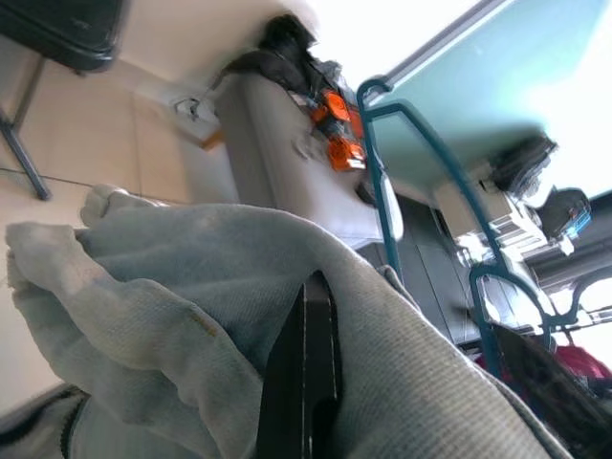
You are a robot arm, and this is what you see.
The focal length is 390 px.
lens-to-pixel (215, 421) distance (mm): 98
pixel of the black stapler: no black stapler visible
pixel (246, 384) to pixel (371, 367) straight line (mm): 40
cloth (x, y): (173, 288)
